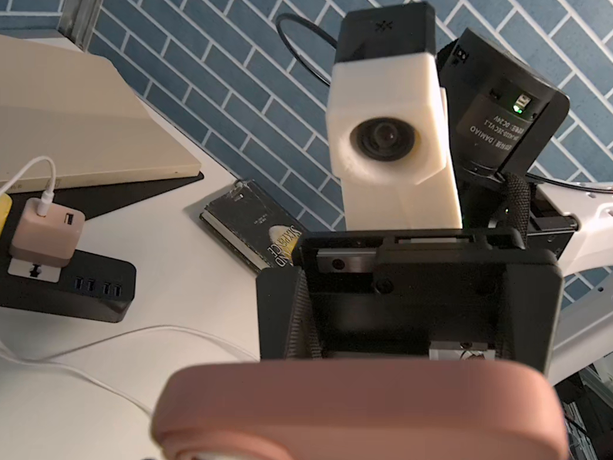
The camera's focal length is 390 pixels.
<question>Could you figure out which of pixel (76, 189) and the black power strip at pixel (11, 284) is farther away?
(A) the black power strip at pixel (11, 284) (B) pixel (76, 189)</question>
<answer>(B)</answer>
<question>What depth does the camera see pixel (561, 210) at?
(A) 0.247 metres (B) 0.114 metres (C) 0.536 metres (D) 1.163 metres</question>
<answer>(A)</answer>
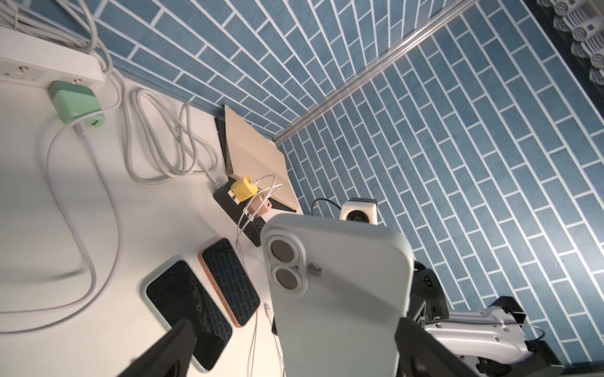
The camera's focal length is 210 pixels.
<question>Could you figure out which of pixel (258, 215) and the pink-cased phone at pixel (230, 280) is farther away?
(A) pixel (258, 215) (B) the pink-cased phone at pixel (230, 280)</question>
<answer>(A)</answer>
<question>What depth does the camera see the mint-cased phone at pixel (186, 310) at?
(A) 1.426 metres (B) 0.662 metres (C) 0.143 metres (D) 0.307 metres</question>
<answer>(D)</answer>
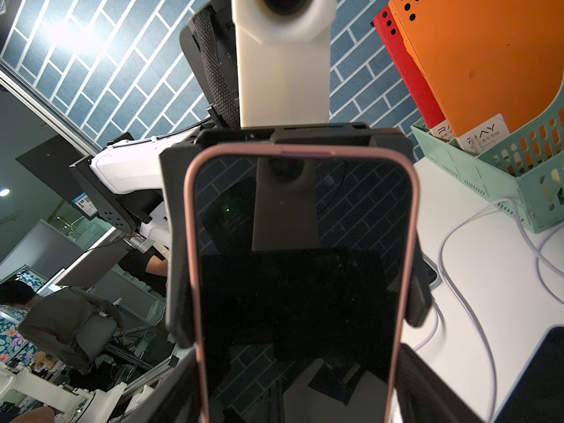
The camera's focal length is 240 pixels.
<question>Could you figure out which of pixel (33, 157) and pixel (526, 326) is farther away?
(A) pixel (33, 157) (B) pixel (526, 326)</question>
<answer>(A)</answer>
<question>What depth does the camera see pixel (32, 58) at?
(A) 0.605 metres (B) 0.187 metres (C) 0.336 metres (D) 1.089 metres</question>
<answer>(A)</answer>
